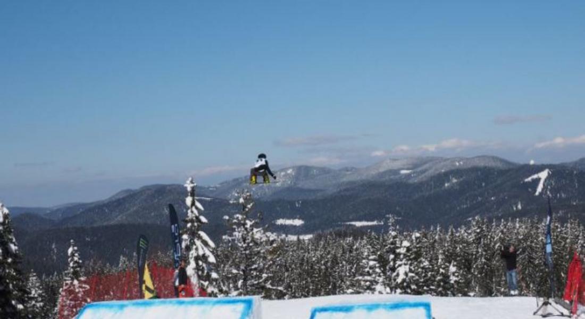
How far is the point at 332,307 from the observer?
26.3 ft

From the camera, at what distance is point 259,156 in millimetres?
14172

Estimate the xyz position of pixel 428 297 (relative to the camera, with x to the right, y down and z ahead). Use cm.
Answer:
(277, 281, 1117)

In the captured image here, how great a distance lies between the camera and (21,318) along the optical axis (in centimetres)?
2758

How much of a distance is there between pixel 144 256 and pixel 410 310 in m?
9.68

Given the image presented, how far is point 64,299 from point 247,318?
4209cm

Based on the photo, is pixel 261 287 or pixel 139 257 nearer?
pixel 139 257

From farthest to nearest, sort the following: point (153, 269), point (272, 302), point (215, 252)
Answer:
point (153, 269) > point (215, 252) > point (272, 302)

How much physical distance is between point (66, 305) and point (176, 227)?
110 ft

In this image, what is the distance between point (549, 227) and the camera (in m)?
16.3

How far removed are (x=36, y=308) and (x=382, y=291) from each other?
88.5ft

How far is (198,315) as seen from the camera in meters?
7.69

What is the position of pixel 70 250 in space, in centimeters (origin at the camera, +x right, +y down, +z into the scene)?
(-1693, 693, 4194)

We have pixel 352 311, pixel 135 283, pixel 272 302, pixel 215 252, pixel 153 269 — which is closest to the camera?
pixel 352 311

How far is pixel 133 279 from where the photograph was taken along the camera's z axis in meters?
55.9

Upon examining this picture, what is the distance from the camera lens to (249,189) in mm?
35062

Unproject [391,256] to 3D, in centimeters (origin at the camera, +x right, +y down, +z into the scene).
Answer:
(787, 770, 4350)

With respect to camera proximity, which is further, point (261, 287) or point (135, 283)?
point (135, 283)

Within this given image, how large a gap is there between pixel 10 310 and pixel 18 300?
787 mm

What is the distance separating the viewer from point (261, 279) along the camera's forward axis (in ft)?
119

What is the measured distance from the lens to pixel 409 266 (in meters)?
43.3

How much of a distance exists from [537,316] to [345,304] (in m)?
10.7

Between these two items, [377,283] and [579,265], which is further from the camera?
[377,283]
